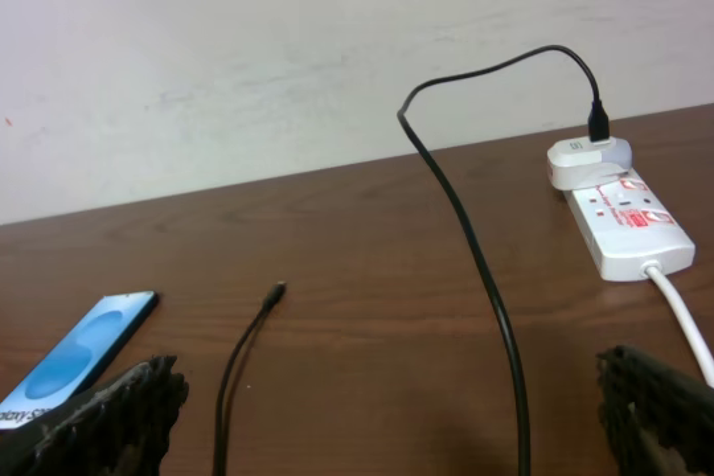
If a reach ended at the phone seen at (79, 357) instead of the small white plug seen at (587, 164), which way must the arm go to fix it, right or left?
A) right
B) left
A) right
If the image is turned a quarter turn counterclockwise, does the small white plug seen at (587, 164) end up higher or lower than the phone seen at (79, 357)?
A) lower
B) higher
B) higher
